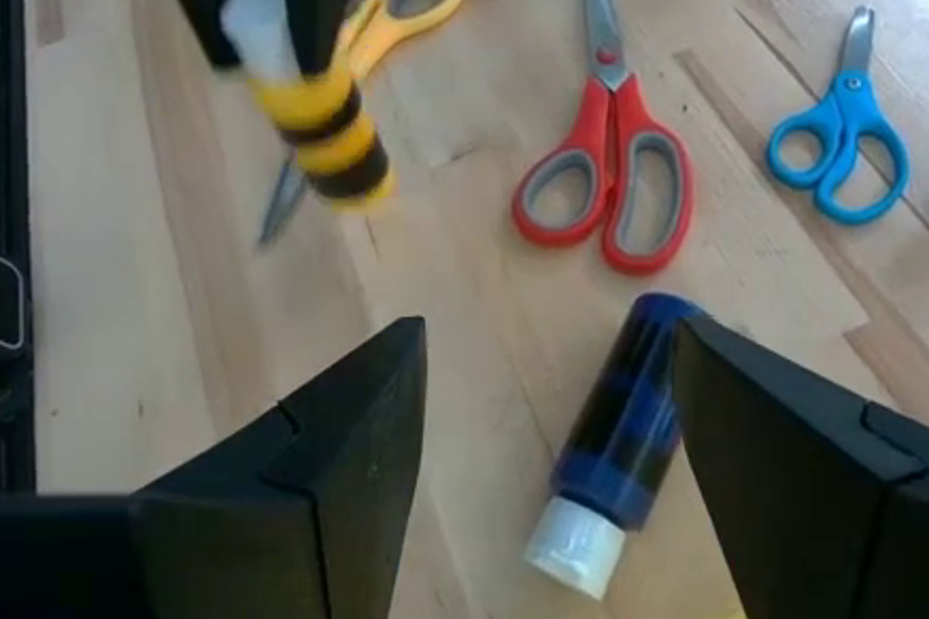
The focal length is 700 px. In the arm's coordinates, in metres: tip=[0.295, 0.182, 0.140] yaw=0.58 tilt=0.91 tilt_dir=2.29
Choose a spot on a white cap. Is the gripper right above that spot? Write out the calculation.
White cap: at (577, 545)
Where the gripper would land: (602, 496)
Error right in the picture ≈ -0.009 m
Error up in the picture ≈ -0.013 m
Picture right, in the arm's axes = (cos(yaw), sin(yaw)) = (cos(0.58), sin(0.58)) = (0.836, 0.548)
Picture up, in the arm's axes = (-sin(yaw), cos(yaw)) = (-0.548, 0.836)
Move = error right × picture right + error up × picture up = -0.009 × (0.836, 0.548) + (-0.013) × (-0.548, 0.836) = (0.000, -0.016) m
New position = tip + move = (0.295, 0.182) + (0.000, -0.016) = (0.295, 0.166) m
Distance to move = √(0.000² + (-0.016)²) = 0.016 m
Lined up (within 0.02 m)? 0.016 < 0.02, so yes
